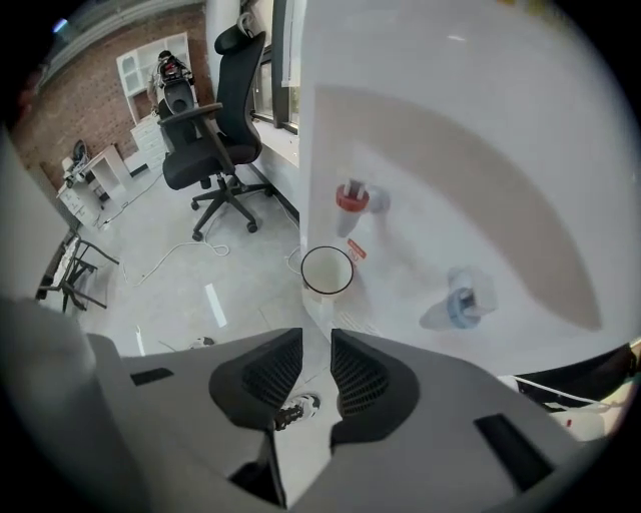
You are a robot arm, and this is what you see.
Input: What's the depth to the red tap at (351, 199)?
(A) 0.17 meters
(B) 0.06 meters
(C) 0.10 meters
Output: (C) 0.10 meters
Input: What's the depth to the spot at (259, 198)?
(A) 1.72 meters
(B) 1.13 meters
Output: (B) 1.13 meters
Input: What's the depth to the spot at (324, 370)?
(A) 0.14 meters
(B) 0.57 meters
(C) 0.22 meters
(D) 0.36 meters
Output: (B) 0.57 meters
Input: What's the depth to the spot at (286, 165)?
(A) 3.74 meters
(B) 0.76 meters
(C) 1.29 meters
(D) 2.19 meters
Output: (B) 0.76 meters
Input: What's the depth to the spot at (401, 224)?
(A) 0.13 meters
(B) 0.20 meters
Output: (A) 0.13 meters
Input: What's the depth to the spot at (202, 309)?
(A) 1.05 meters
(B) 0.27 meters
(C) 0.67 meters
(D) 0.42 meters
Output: (C) 0.67 meters
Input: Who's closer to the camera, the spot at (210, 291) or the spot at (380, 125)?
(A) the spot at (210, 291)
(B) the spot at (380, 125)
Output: (B) the spot at (380, 125)
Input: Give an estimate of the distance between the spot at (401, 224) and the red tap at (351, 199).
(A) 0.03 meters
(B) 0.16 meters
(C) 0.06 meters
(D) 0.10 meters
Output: (C) 0.06 meters
